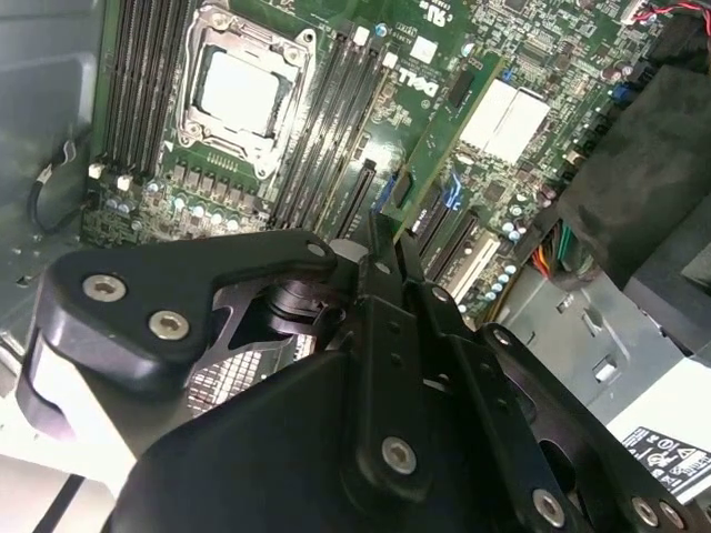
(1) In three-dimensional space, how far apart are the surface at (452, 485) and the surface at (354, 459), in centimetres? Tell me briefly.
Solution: Straight-line distance, the surface at (452, 485) to the surface at (354, 459): 2.0 cm.
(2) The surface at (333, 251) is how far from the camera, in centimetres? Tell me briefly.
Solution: The surface at (333, 251) lies at roughly 12.0 cm from the camera.
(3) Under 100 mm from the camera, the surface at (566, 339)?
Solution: No.
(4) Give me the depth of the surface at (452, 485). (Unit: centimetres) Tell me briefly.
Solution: The distance from the camera to the surface at (452, 485) is 7.1 cm.
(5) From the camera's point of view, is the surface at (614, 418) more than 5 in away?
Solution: Yes.
